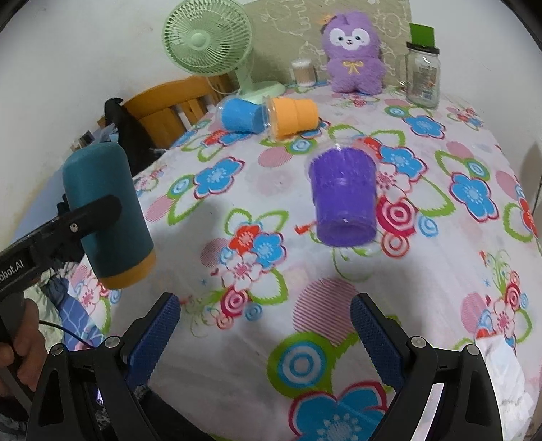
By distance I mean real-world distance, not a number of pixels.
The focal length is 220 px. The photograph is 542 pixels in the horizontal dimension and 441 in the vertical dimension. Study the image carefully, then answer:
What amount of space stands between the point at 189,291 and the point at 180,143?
392mm

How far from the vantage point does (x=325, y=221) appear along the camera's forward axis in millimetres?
172

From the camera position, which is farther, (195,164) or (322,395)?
(195,164)

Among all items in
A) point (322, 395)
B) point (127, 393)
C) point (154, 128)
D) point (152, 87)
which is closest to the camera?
point (127, 393)

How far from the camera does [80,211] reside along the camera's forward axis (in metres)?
0.097

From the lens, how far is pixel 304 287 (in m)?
0.187

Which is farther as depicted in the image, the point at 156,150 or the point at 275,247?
the point at 156,150

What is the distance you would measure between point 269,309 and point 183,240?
146 mm

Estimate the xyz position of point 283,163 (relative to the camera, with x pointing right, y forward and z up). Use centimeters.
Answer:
(1.8, 30.8, 8.1)

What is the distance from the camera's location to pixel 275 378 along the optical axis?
0.141 metres

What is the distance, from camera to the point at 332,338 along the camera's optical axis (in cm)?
15.2

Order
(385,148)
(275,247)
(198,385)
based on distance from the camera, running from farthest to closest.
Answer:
(385,148) → (275,247) → (198,385)

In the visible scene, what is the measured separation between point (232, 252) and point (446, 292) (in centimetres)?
21.9

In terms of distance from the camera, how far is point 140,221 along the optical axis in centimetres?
14.7

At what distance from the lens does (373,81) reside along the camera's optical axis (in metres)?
0.387

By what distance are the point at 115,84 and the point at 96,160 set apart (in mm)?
1096

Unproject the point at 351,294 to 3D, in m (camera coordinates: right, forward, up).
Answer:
(0.068, 0.171, -0.062)

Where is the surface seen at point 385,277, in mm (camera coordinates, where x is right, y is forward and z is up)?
(101, 171, -48)

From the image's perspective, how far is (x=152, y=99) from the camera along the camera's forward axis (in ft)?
2.394

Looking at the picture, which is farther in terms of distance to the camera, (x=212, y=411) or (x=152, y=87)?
(x=152, y=87)

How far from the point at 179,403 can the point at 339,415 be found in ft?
0.457

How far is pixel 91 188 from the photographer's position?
0.365 feet

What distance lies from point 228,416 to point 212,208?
0.794 feet
